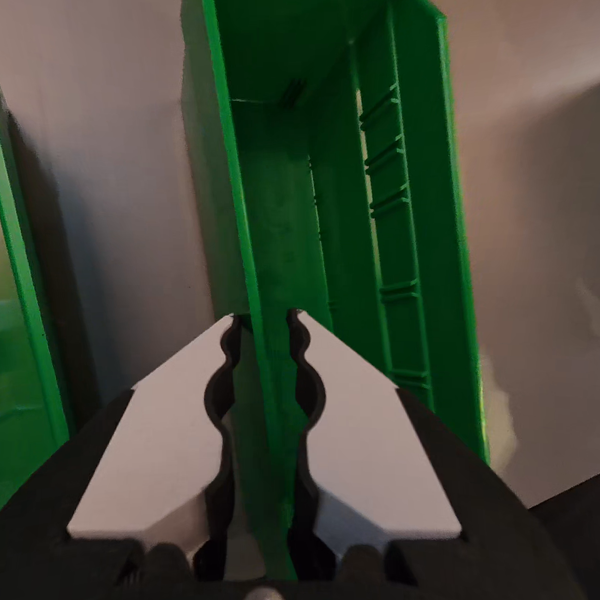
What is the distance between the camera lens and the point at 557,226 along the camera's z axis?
0.37 m

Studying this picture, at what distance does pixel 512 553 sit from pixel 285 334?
191 millimetres

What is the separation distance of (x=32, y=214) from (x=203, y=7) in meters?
0.13

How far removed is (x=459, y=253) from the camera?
0.580 ft

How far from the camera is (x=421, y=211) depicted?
0.19m

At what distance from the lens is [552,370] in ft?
1.15

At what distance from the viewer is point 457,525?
0.06m

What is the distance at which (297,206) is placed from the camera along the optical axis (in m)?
0.26

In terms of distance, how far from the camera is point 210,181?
0.566 ft

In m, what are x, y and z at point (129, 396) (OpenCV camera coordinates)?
(-0.043, 0.024, 0.086)

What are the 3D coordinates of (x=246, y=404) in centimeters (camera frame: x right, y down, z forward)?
(-2.4, 4.7, 15.7)

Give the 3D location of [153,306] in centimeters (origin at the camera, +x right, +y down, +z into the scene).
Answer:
(-8.7, 0.5, 21.0)

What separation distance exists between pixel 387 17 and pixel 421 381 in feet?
0.58

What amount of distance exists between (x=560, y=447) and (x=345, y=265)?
0.28 meters

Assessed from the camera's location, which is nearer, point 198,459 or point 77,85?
point 198,459

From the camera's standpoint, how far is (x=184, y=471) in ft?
0.22

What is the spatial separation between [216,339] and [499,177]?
31.6 centimetres

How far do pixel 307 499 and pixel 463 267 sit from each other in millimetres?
139

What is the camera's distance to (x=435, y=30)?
185 millimetres
